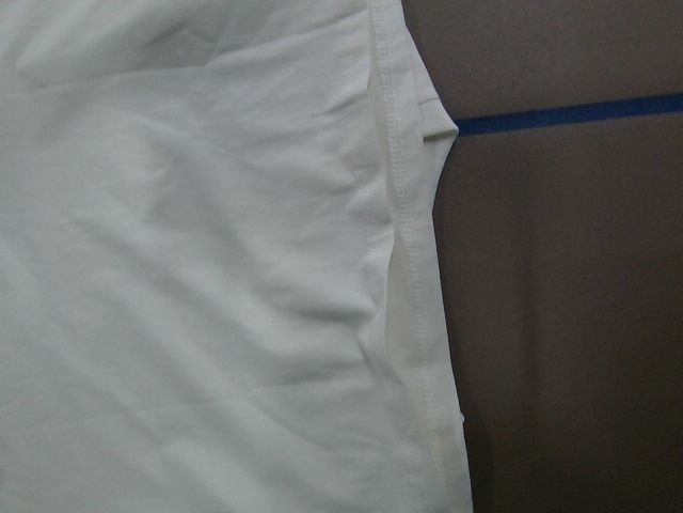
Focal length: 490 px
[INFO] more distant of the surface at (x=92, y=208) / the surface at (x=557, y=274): the surface at (x=92, y=208)
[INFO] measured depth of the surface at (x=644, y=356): 26.5 centimeters
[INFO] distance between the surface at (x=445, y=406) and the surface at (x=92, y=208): 25.4 centimeters
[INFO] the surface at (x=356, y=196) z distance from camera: 28.9 centimeters
